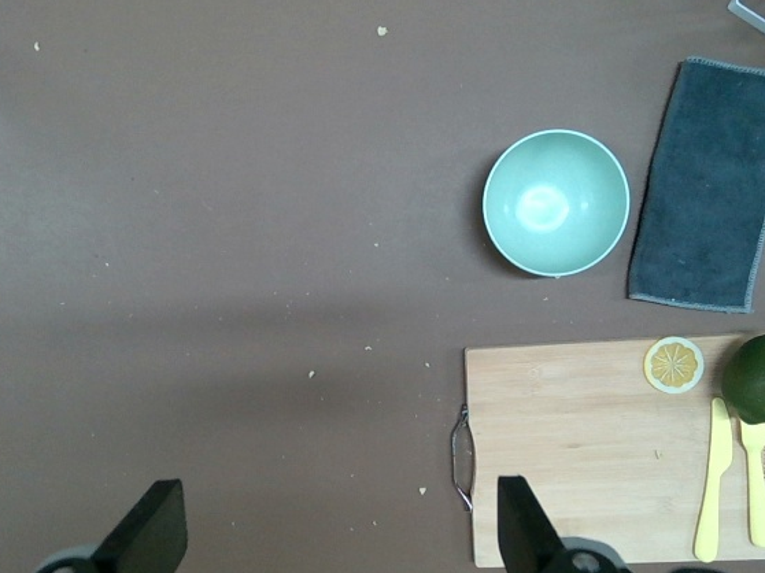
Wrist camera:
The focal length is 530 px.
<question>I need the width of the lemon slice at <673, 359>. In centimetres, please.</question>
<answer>5.8 centimetres</answer>
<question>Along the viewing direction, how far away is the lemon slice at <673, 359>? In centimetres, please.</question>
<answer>52.6 centimetres</answer>
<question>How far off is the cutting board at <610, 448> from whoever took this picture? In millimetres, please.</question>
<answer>540 millimetres</answer>
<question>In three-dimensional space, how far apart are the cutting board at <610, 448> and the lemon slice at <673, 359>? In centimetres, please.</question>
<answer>11.0 centimetres</answer>
